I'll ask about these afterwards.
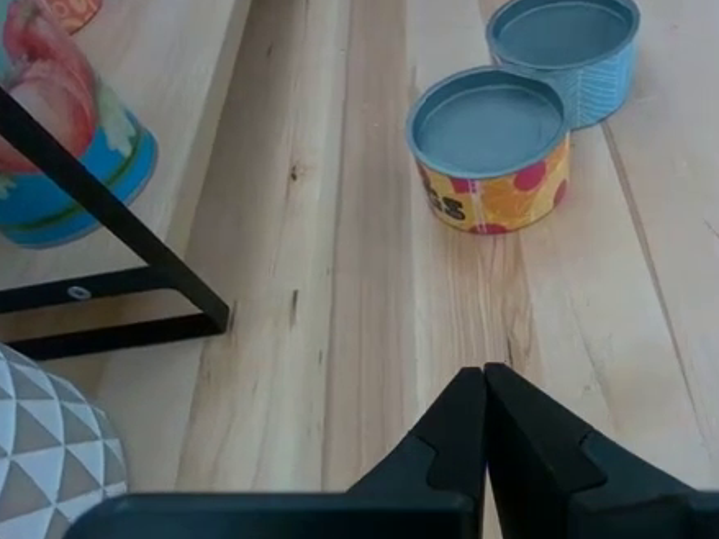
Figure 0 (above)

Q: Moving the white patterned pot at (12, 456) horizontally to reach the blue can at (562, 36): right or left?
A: right
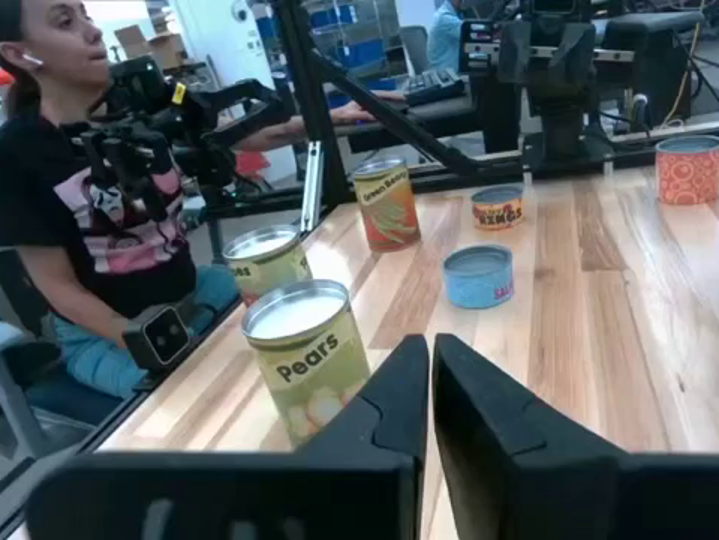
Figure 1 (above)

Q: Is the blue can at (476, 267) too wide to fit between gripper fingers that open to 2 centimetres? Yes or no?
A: Yes
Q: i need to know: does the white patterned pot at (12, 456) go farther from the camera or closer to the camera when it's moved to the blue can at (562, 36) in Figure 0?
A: farther
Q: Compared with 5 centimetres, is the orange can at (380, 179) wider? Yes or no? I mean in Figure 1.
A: Yes
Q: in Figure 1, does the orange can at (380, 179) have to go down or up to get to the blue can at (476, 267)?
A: down
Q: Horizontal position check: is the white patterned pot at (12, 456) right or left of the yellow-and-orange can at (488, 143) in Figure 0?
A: left
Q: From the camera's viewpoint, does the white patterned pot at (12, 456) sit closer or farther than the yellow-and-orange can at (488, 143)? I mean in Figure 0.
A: closer
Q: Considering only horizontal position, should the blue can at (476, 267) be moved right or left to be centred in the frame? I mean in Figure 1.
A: left
